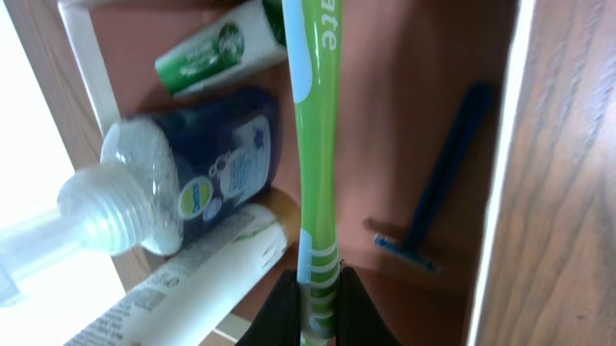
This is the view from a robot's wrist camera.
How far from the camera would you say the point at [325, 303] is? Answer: Maybe 8.0 cm.
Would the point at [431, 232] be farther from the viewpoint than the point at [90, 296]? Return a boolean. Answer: false
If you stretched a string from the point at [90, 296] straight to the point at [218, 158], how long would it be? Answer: 43.5 cm or so.
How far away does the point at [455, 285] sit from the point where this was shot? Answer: 20.3 cm, roughly.
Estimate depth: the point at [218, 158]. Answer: Its depth is about 16.9 cm.
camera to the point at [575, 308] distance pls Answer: 17.4 cm.
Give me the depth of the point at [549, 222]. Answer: That's 16.4 cm.
